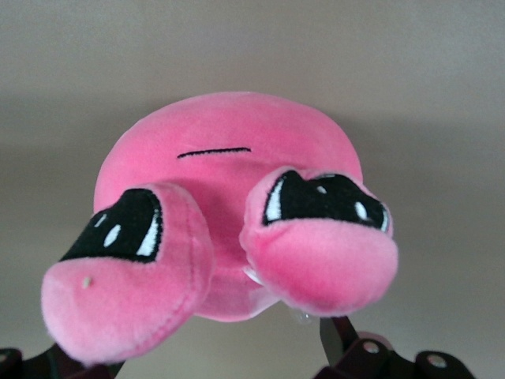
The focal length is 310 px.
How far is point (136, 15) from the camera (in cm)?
23.4
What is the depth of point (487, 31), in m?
0.24
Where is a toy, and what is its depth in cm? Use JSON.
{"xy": [235, 208], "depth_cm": 16.5}
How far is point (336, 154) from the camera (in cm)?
19.9
